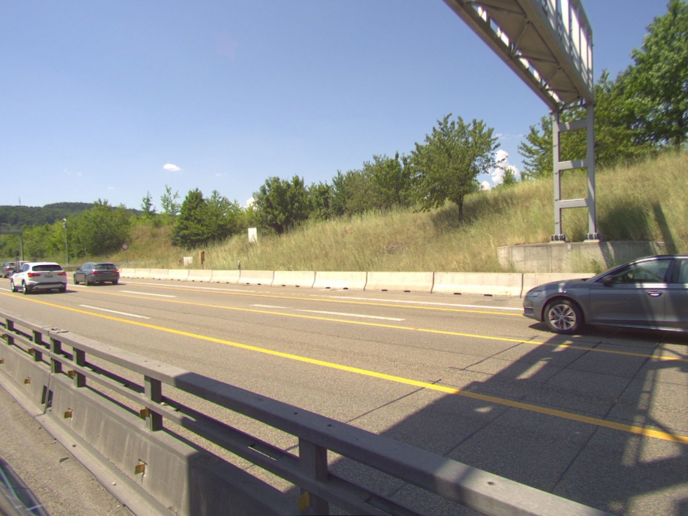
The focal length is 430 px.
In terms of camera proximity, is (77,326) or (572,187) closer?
(77,326)

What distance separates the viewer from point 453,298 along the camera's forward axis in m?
16.3

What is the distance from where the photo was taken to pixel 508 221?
69.7 ft

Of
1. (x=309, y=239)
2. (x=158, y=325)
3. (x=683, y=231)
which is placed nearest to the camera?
(x=158, y=325)

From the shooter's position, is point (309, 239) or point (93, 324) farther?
point (309, 239)

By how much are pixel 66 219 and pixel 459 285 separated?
82.2m

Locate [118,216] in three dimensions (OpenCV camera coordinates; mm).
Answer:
(-40785, -7188, 77157)

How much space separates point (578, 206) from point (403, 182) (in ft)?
47.4

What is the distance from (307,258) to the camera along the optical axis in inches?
1115

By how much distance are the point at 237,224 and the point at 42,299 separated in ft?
144

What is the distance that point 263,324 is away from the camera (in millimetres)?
10346

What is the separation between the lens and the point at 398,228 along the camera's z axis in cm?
2598

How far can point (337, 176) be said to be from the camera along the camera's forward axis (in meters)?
51.0

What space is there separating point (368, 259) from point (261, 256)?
11052 mm

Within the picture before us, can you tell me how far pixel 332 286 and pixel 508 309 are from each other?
999 cm

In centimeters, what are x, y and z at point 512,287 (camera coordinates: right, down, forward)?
(590, 100, 1506)

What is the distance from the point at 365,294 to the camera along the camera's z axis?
739 inches

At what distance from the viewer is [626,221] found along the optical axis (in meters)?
17.1

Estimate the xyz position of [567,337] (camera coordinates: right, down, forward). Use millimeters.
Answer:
(4113, 1414, 7928)

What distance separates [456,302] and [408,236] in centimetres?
1093

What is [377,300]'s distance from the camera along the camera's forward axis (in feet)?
53.3

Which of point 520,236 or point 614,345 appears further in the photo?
point 520,236

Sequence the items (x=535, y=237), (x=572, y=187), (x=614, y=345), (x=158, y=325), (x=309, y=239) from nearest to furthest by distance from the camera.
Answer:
(x=614, y=345) → (x=158, y=325) → (x=535, y=237) → (x=572, y=187) → (x=309, y=239)
